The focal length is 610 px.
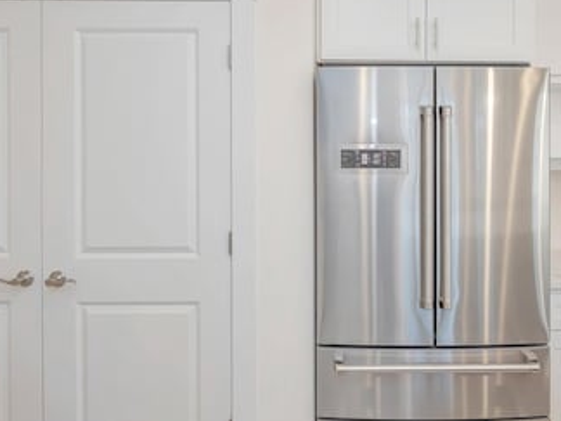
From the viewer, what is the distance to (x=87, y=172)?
2529mm

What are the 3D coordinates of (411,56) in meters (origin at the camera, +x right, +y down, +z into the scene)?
(0.54, -0.64, 2.43)

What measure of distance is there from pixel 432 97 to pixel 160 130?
1082mm

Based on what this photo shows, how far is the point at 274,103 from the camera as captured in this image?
7.97ft

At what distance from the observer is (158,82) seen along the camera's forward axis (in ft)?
8.09

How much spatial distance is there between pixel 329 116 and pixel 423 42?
21.2 inches

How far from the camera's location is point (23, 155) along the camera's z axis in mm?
2546

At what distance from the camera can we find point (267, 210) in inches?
96.7

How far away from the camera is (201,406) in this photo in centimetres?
253

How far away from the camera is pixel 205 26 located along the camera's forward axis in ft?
7.95

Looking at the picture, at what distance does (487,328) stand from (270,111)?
121cm

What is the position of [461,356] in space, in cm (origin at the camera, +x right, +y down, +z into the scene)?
(71, 57, 233)

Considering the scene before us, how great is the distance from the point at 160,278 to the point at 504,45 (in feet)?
5.55

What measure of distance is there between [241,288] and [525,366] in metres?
1.16

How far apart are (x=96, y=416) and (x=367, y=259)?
1.26m

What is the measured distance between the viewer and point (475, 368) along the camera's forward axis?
231 centimetres

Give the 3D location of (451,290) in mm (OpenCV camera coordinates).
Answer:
(660, 306, 2288)

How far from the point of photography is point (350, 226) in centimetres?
232
